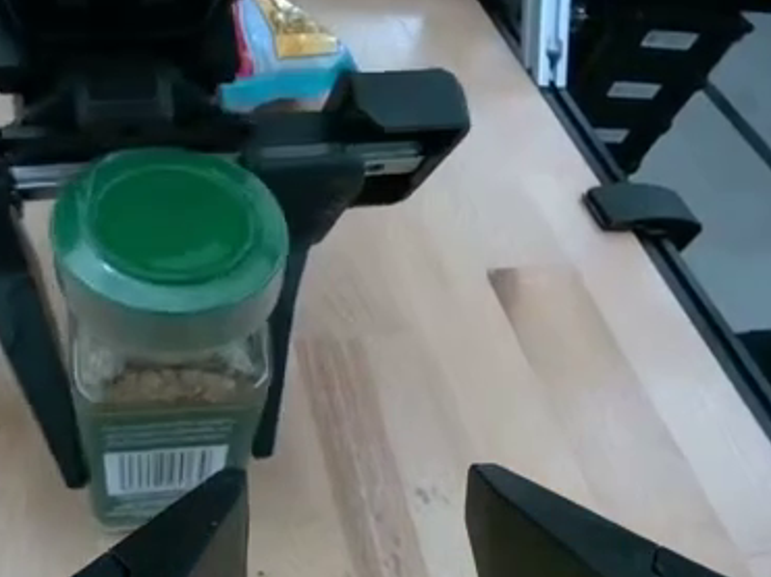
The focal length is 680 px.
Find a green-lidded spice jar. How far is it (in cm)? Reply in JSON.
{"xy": [171, 231], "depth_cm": 12.6}
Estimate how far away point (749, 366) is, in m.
0.289
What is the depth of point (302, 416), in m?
0.234
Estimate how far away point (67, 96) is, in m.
0.162
